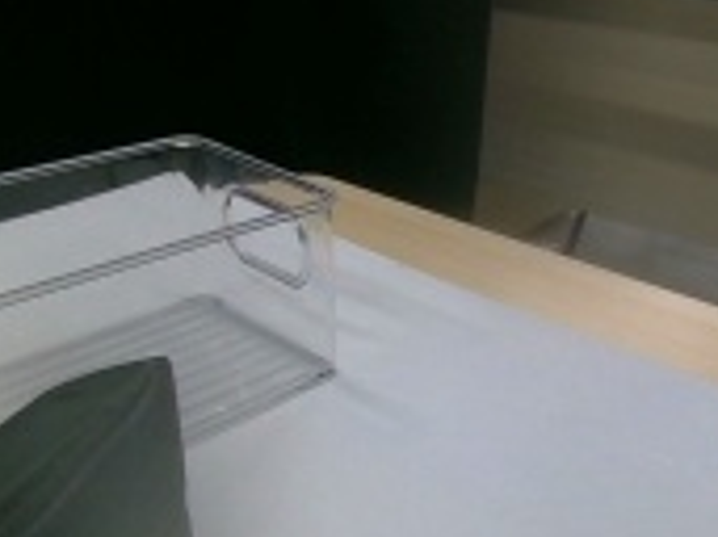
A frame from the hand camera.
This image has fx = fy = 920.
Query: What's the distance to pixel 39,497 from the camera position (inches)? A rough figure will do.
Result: 3 inches.
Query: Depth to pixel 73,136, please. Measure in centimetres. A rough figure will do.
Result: 90 centimetres.
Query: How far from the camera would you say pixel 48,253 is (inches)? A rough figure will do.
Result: 14 inches.
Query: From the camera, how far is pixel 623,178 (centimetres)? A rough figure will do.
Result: 158 centimetres.
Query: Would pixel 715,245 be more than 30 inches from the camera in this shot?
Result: Yes.
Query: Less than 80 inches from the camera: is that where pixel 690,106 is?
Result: Yes.
